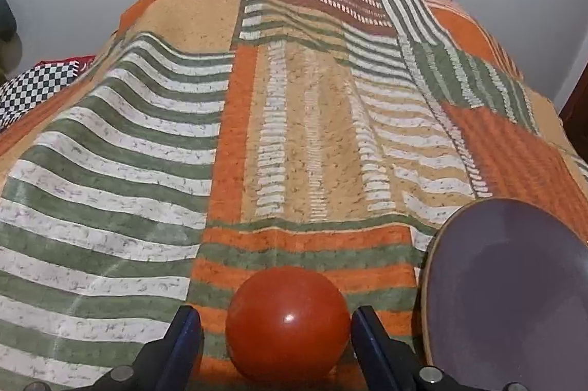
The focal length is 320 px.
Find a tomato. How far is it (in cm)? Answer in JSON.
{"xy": [288, 316], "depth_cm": 9.1}
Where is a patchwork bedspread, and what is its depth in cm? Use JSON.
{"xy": [271, 115], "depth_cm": 21.6}
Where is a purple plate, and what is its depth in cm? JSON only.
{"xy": [519, 302], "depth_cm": 14.9}
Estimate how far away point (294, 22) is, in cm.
27.6
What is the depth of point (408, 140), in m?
0.22
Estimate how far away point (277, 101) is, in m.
0.22
